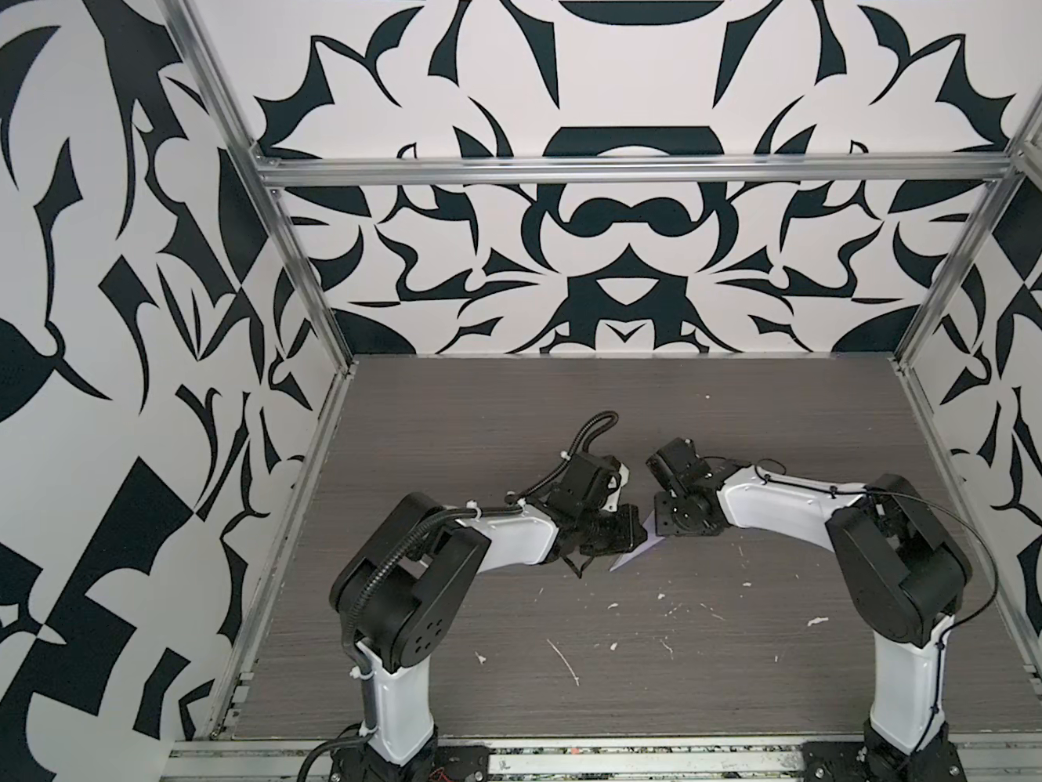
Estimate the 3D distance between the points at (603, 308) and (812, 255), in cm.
40.7
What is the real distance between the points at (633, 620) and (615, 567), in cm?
8.5
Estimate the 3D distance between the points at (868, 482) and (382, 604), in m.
0.459
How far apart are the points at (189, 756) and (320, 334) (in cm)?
74.2
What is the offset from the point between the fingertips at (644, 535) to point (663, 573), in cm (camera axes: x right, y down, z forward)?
2.9, 5.7, -1.6
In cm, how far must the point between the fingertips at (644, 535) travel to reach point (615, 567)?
6.9
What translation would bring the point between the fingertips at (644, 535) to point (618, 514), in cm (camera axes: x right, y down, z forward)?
-4.4, -4.8, -8.4
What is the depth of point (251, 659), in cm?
86.9
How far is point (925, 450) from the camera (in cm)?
112.7
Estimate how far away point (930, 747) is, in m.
0.648
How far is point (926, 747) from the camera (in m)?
0.641
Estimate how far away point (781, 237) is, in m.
1.085
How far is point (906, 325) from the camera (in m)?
1.236
